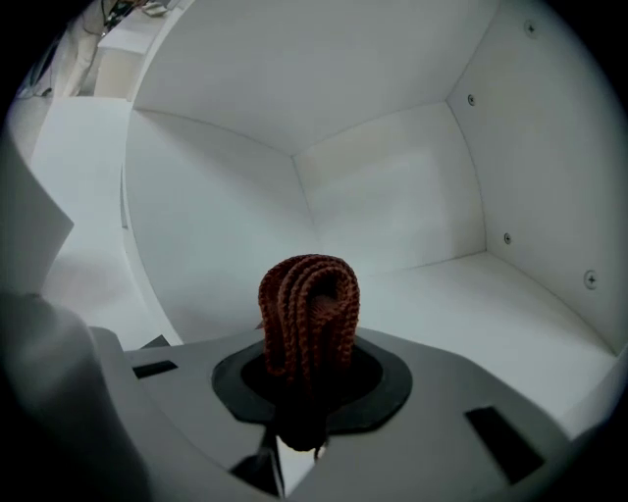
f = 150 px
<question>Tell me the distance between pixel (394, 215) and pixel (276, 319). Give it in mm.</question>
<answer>Approx. 227 mm</answer>
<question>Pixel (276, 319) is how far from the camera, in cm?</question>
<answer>Approx. 6.9 cm</answer>
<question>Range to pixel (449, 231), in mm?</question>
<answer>Approx. 189 mm</answer>
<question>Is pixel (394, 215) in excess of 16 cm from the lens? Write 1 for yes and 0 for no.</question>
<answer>1</answer>
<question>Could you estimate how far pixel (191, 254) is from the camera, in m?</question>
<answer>Approx. 0.118 m</answer>
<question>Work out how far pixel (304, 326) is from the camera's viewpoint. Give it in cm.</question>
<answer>Approx. 6.2 cm</answer>
